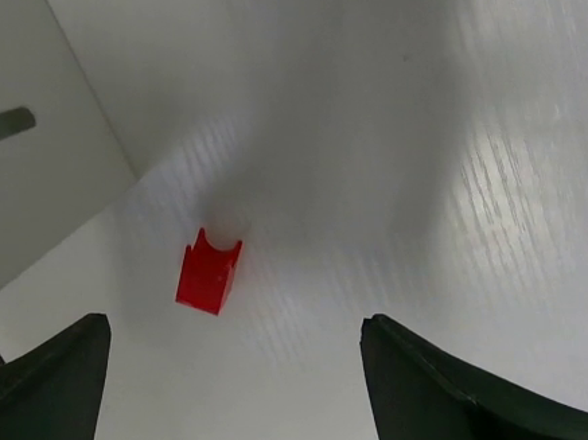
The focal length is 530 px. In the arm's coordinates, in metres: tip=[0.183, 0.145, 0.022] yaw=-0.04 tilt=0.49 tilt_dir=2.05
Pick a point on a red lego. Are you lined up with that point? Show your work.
Red lego: at (209, 267)
Going straight down, the gripper lands at: (265, 262)
Gap right in the picture ≈ -0.017 m
Gap up in the picture ≈ 0.001 m
Picture right, in the arm's axes = (cos(yaw), sin(yaw)) = (cos(-0.04), sin(-0.04)) = (0.999, -0.040)
Picture up, in the arm's axes = (-sin(yaw), cos(yaw)) = (0.040, 0.999)
Move = gap right × picture right + gap up × picture up = -0.017 × (0.999, -0.040) + 0.001 × (0.040, 0.999) = (-0.017, 0.002) m
New position = tip + move = (0.183, 0.145) + (-0.017, 0.002) = (0.166, 0.147) m
Length of the move = √((-0.017)² + 0.002²) = 0.017 m
Lined up (within 0.02 m)? 0.017 < 0.02, so yes
